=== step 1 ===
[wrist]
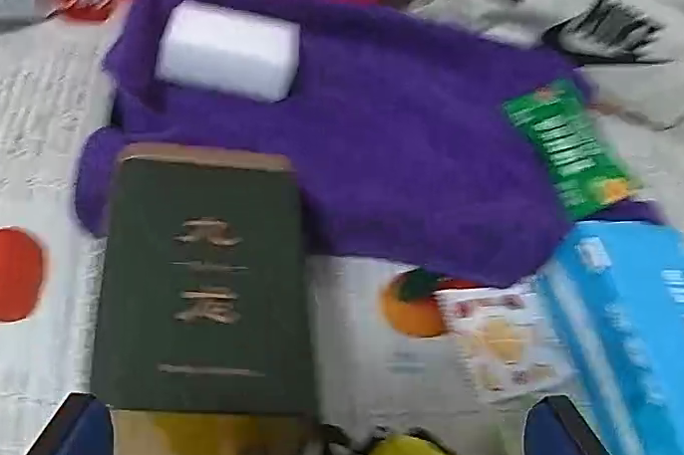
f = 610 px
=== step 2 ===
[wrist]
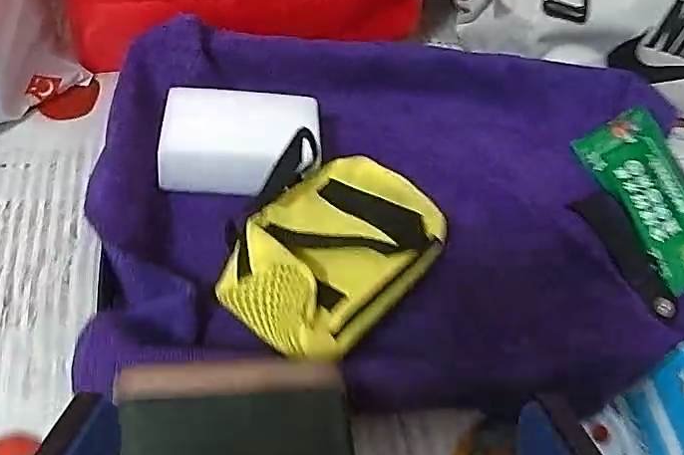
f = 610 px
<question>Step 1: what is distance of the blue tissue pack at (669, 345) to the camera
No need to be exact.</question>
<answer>Somewhere near 26 cm.</answer>
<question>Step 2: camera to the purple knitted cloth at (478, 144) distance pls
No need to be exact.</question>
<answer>36 cm, roughly.</answer>
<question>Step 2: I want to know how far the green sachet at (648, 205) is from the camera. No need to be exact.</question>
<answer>Roughly 33 cm from the viewpoint.</answer>
